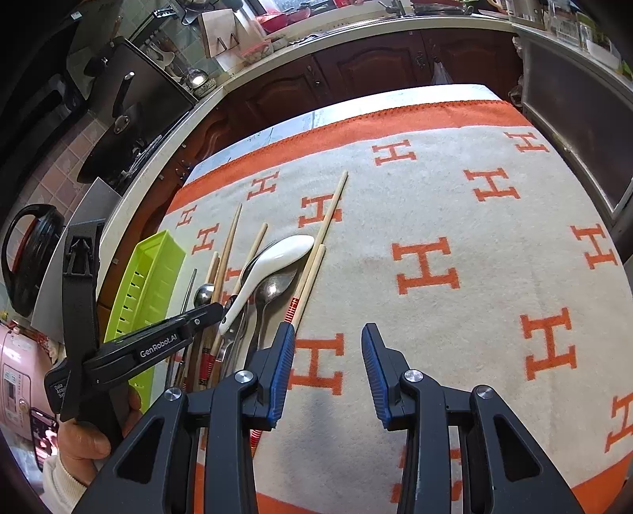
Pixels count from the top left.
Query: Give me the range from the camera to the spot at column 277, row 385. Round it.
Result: Roughly 8 centimetres.
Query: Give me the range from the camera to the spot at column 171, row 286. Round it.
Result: Roughly 28 centimetres.
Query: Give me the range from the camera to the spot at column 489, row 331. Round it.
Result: Roughly 13 centimetres.
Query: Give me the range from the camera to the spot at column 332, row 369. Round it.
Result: Roughly 16 centimetres.
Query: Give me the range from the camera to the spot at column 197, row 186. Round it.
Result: Roughly 42 centimetres.
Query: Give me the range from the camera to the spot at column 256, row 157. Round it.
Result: Roughly 37 centimetres.
